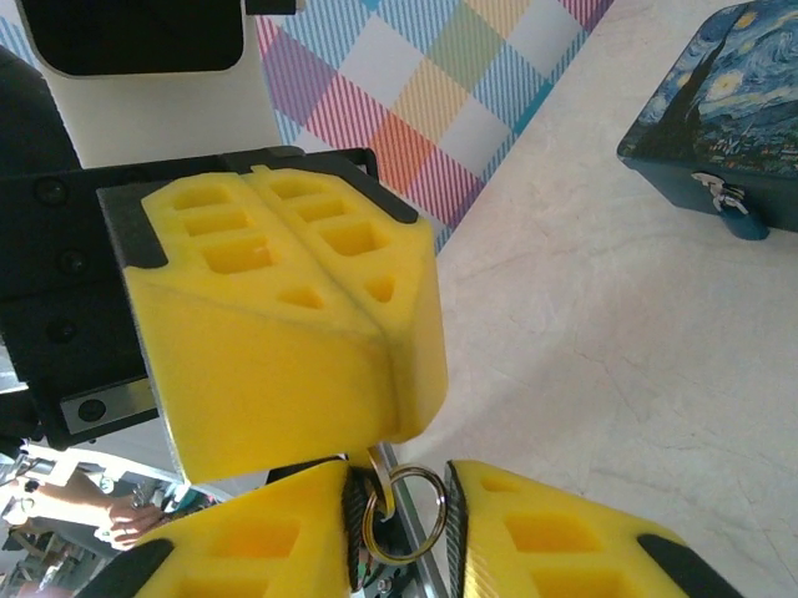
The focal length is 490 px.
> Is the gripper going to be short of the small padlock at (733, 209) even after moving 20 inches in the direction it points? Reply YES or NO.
NO.
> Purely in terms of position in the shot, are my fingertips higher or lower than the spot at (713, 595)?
The fingertips are higher in the shot.
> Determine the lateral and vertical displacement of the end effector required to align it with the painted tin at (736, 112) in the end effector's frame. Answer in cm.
The gripper should go 21.4 centimeters to the right and 4.4 centimeters up.
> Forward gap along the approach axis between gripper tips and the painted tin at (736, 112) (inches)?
It's 10.3 inches.
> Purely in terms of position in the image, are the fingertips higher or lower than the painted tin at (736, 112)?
In the image, the fingertips appear lower than the painted tin at (736, 112).
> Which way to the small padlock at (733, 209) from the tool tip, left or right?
Right, as far as I can tell.
